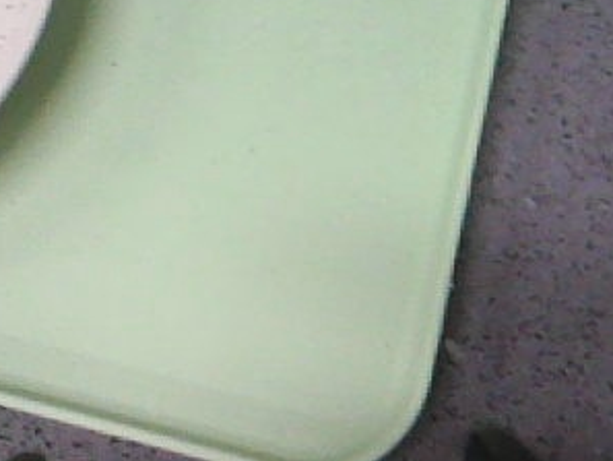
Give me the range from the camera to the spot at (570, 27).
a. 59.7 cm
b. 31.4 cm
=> b
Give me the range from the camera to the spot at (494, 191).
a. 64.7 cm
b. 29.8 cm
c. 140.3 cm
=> b
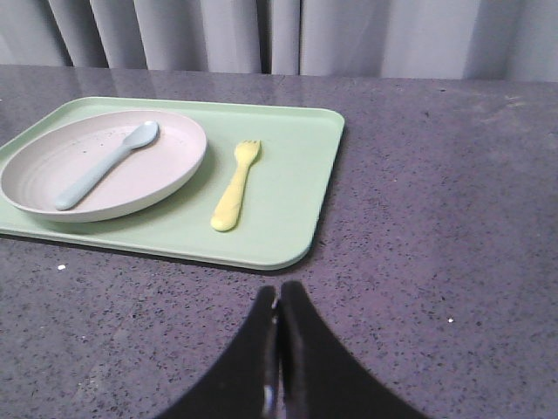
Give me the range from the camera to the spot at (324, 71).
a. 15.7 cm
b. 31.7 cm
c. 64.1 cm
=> c
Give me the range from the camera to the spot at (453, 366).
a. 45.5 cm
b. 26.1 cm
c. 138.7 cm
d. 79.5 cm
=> b
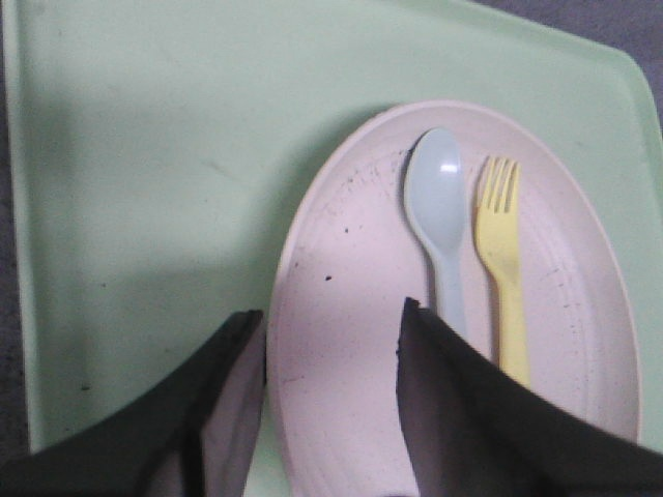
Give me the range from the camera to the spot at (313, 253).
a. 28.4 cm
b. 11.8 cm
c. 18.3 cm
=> c
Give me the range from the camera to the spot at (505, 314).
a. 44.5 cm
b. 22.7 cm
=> b
